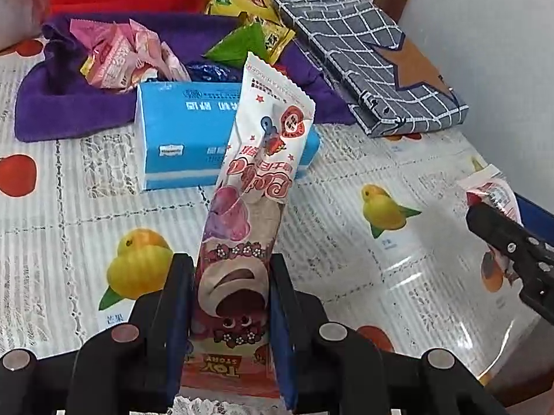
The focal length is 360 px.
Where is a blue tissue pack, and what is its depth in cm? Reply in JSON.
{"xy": [181, 122], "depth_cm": 28.8}
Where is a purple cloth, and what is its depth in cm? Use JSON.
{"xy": [55, 106], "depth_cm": 30.9}
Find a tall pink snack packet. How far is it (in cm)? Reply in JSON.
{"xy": [231, 359], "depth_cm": 9.8}
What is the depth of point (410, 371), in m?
0.063
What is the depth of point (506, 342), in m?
0.261
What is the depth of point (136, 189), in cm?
30.7
